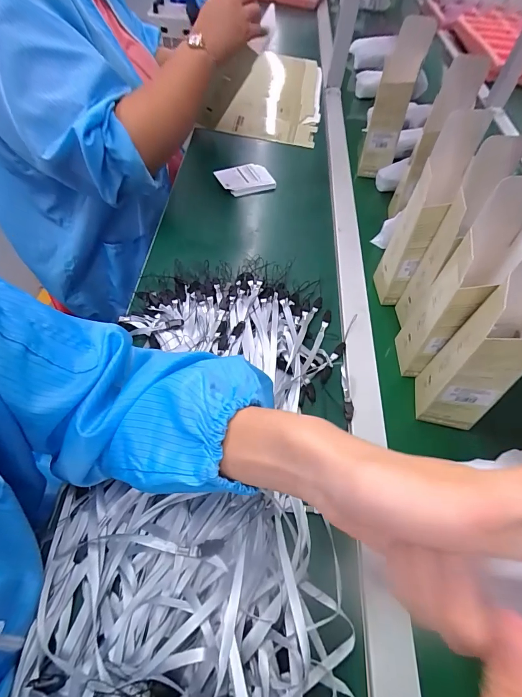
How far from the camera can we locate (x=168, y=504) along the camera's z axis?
333 millimetres

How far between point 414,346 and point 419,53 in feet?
1.774

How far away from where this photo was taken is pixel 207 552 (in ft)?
1.014

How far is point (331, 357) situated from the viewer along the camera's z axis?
1.546 ft

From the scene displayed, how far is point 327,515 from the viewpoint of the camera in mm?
189

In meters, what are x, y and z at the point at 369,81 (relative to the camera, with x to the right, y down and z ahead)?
(0.316, -0.777, 1.042)

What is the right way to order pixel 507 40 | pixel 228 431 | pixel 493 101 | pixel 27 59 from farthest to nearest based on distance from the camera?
pixel 507 40, pixel 493 101, pixel 27 59, pixel 228 431

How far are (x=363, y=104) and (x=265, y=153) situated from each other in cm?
44.7

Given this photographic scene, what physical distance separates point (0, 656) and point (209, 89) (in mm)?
865

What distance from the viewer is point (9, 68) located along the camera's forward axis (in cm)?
48.0

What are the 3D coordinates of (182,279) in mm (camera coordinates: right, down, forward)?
(-116, -102, 527)

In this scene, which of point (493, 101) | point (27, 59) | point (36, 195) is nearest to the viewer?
point (27, 59)

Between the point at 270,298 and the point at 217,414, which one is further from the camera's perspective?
the point at 270,298

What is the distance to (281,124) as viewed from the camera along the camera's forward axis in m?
0.848

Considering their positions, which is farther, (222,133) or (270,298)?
(222,133)

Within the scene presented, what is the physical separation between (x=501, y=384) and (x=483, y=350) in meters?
0.065

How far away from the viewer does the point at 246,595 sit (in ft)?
0.965

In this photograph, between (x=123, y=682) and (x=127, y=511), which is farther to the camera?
(x=127, y=511)

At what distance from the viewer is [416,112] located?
0.904 m

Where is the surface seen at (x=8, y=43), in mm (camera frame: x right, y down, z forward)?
(-341, -410, 480)

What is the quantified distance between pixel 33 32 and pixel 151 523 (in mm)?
653

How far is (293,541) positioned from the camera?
32.5 centimetres
